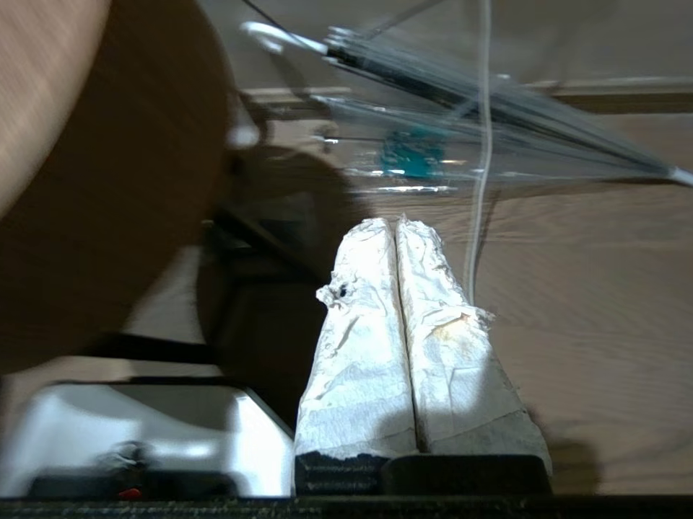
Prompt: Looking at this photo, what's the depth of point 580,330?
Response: around 71.4 centimetres

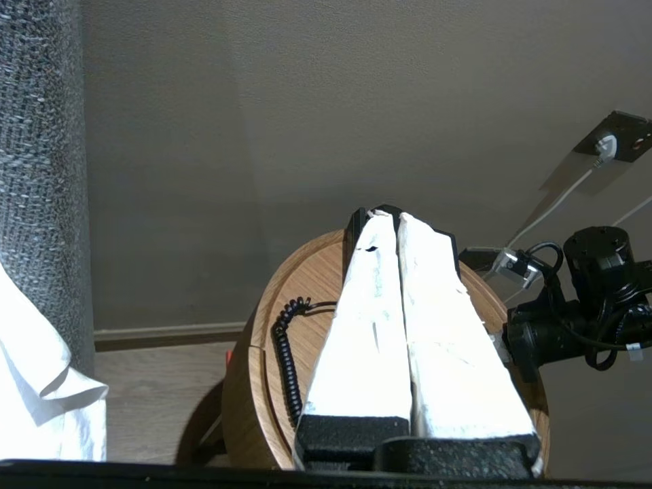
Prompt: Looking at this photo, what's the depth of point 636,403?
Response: around 99.0 centimetres

